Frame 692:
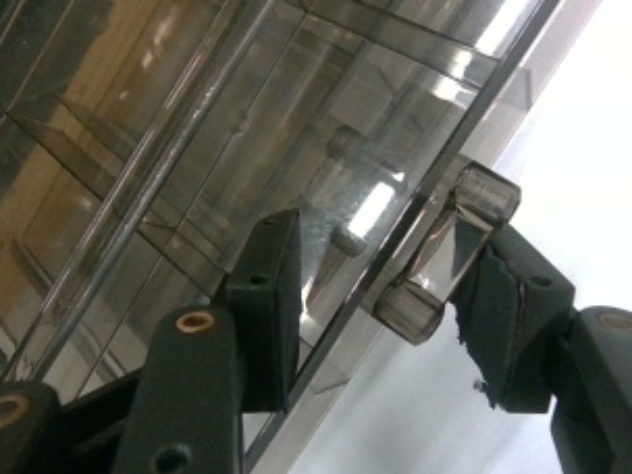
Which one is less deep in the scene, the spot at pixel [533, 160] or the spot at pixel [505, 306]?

Of the spot at pixel [533, 160] and the spot at pixel [505, 306], nearest the camera position is the spot at pixel [505, 306].

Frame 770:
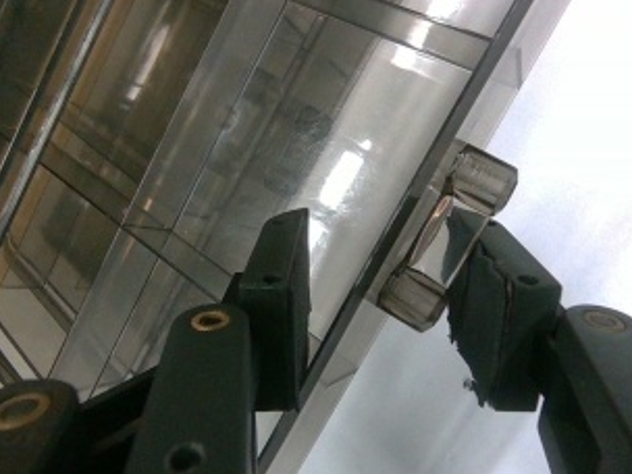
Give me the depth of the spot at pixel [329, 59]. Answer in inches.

Looking through the camera, the spot at pixel [329, 59] is about 7.1 inches away.

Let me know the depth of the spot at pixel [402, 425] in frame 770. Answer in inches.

From where the picture was taken, the spot at pixel [402, 425] in frame 770 is about 6.5 inches away.

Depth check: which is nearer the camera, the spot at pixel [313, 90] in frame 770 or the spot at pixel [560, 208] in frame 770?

Looking at the spot at pixel [313, 90] in frame 770 and the spot at pixel [560, 208] in frame 770, the camera sits closer to the spot at pixel [560, 208] in frame 770.

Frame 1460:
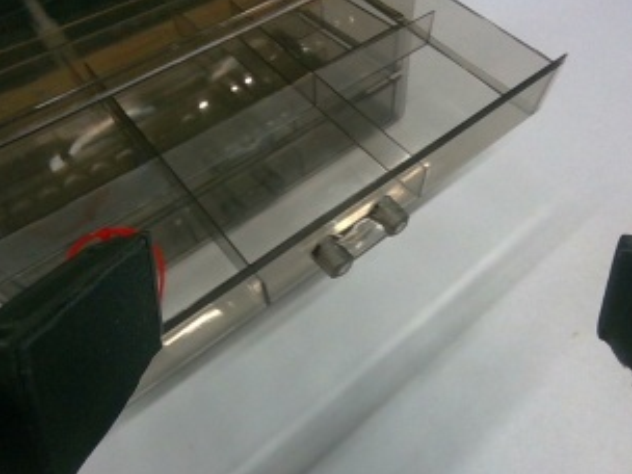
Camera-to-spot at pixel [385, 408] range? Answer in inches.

Looking through the camera, the spot at pixel [385, 408] is about 7.7 inches away.

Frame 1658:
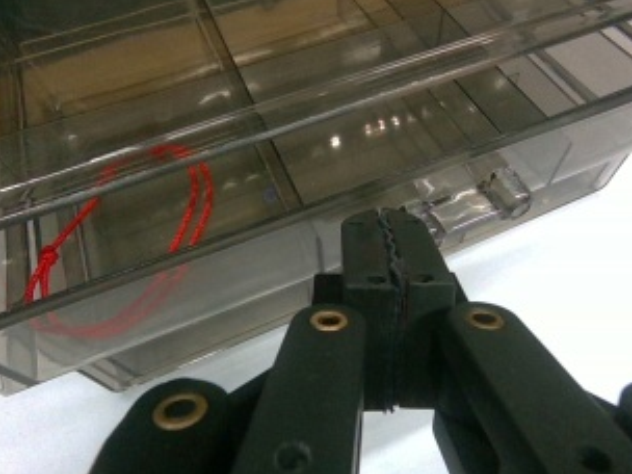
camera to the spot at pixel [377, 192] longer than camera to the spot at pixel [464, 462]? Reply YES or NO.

YES

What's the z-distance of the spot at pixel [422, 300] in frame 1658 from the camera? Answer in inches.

The spot at pixel [422, 300] in frame 1658 lies at roughly 3.0 inches from the camera.

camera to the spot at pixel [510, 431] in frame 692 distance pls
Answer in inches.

Along the camera's viewing axis, the spot at pixel [510, 431] in frame 692 is 5.9 inches out.

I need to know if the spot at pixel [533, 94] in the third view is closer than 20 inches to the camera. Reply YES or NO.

YES

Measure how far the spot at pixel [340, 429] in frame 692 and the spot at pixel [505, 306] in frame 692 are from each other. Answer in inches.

A straight line from the spot at pixel [340, 429] in frame 692 to the spot at pixel [505, 306] in frame 692 would be 4.9 inches long.

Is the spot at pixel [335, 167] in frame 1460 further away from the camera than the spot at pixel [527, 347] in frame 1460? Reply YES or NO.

YES

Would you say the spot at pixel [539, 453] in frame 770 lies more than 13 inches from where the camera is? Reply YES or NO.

NO

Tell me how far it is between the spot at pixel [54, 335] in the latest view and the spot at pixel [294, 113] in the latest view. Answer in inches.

The distance from the spot at pixel [54, 335] in the latest view to the spot at pixel [294, 113] in the latest view is 3.1 inches.

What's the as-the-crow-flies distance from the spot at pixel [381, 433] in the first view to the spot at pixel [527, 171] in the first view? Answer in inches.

The direct distance between the spot at pixel [381, 433] in the first view and the spot at pixel [527, 171] in the first view works out to 4.4 inches.

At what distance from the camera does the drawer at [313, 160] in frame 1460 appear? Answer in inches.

The depth at the drawer at [313, 160] in frame 1460 is 10.3 inches.

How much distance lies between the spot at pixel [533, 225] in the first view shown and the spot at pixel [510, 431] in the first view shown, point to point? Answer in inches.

Measured in 3D, the distance from the spot at pixel [533, 225] in the first view shown to the spot at pixel [510, 431] in the first view shown is 2.8 inches.

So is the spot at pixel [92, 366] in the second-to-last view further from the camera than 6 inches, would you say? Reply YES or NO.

NO

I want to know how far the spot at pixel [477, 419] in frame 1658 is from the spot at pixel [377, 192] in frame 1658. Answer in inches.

The spot at pixel [477, 419] in frame 1658 and the spot at pixel [377, 192] in frame 1658 are 2.0 inches apart.

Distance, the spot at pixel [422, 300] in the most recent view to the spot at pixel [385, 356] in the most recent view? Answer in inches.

The real-world distance between the spot at pixel [422, 300] in the most recent view and the spot at pixel [385, 356] in the most recent view is approximately 0.5 inches.

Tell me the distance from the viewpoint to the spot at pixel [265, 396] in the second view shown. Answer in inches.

Seen from the camera, the spot at pixel [265, 396] in the second view shown lies at a depth of 3.1 inches.

